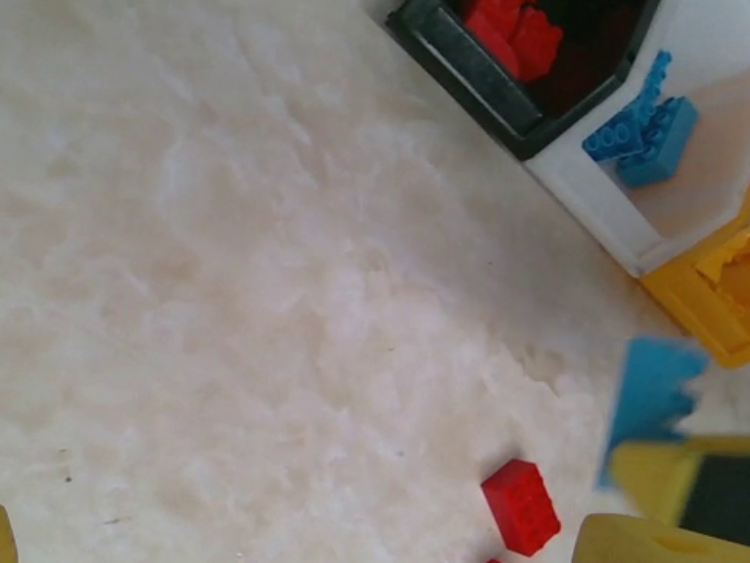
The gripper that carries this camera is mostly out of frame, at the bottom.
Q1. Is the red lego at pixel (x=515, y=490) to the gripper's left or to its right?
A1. Pretty sure it's right.

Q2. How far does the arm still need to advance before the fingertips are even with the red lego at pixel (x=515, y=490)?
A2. 21.3 centimeters.

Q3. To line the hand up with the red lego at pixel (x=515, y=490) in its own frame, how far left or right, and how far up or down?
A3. Go 13.2 centimeters right and 18.1 centimeters down.

